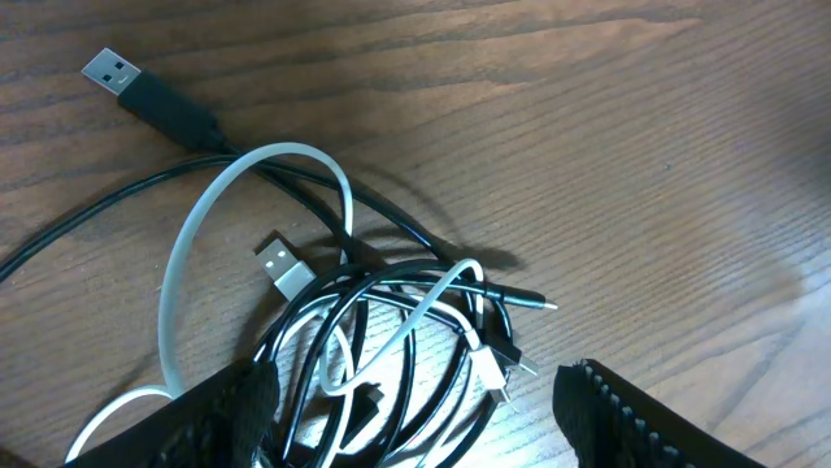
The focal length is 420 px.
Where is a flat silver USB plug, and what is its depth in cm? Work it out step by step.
Location: (281, 264)
Opposite edges: (263, 248), (303, 287)
Span in the image = √((303 - 263)² + (287 - 248)²) = 56 px
Real span ≈ 2.2 cm
Distance from the camera = focal length × real span / span in the image = 420 × 2.2 / 56 = 16.5 cm
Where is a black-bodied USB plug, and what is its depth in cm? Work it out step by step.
Location: (130, 79)
Opposite edges: (147, 122), (169, 88)
Span in the image = √((169 - 147)² + (122 - 88)²) = 40 px
Real span ≈ 1.4 cm
Distance from the camera = focal length × real span / span in the image = 420 × 1.4 / 40 = 14.7 cm
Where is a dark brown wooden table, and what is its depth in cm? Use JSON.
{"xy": [675, 155], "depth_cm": 21.2}
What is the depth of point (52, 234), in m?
0.145
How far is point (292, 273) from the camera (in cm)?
16.3
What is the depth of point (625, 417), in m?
0.074
